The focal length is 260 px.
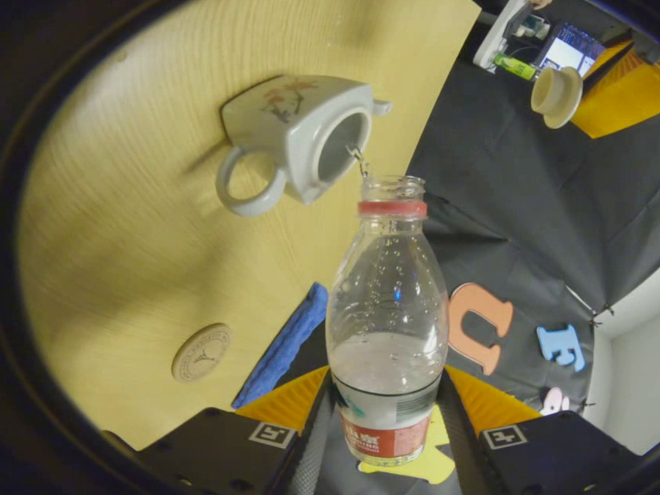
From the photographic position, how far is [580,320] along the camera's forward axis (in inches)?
22.04

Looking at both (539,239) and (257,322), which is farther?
(539,239)

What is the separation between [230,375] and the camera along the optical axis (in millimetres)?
369

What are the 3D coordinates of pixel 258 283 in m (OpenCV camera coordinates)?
(-0.096, 0.050, 0.330)

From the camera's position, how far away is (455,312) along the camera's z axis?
661 mm

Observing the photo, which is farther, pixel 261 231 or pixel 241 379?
pixel 241 379

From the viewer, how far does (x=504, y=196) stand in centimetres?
74.8

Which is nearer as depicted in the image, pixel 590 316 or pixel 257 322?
pixel 257 322

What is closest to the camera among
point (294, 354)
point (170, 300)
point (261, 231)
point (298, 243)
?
point (170, 300)

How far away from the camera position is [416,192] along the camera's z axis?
9.9 centimetres

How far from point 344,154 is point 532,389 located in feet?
3.030

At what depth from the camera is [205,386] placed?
0.302 meters

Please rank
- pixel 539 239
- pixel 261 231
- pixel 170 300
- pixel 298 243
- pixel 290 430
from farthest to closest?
pixel 539 239, pixel 298 243, pixel 261 231, pixel 170 300, pixel 290 430

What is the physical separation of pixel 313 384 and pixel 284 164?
142mm

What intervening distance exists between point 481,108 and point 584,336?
1048mm

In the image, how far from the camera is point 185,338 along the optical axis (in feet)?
0.789

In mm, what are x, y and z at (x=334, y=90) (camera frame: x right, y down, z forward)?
(-4, -114, 138)

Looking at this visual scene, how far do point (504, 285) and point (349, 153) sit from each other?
0.740 metres

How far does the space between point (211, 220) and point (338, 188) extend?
8.05 inches

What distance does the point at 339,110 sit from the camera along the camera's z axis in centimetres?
14.5

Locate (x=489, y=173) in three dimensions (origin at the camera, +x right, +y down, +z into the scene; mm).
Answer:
(544, -323, 764)

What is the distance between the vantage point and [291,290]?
1.406 feet

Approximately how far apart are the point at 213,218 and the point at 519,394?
3.000 ft
